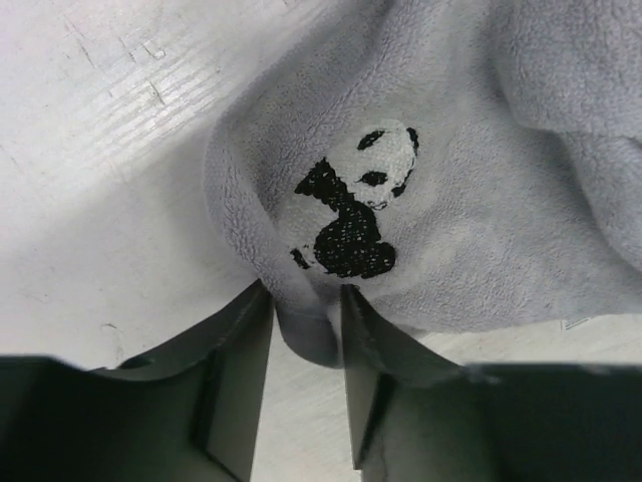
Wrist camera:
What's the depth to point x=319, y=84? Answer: 4.8 in
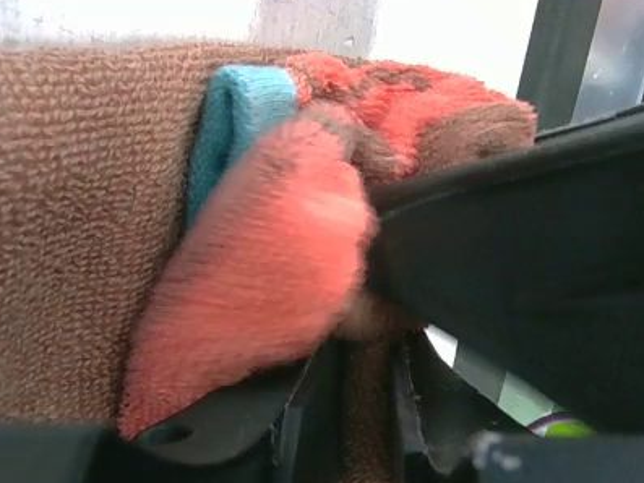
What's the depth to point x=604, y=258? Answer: 3.5 in
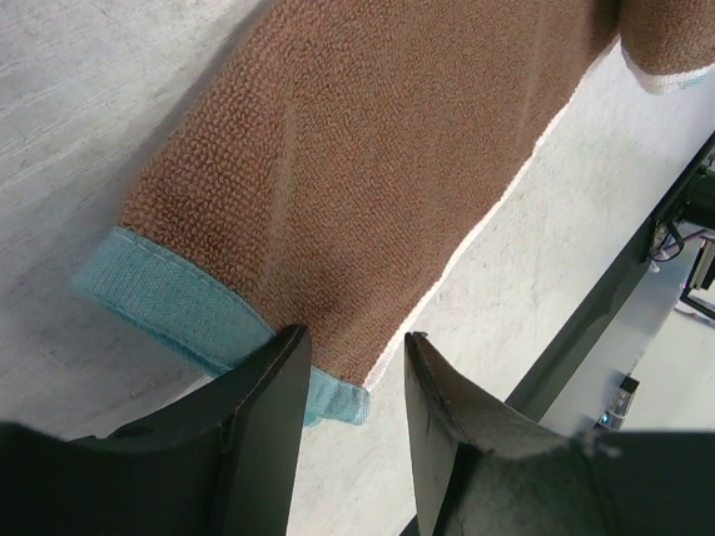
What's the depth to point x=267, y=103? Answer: 4.6 in
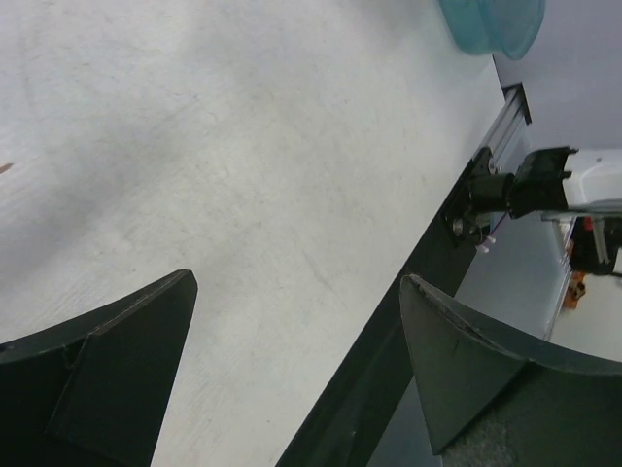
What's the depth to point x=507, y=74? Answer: 30.0 in
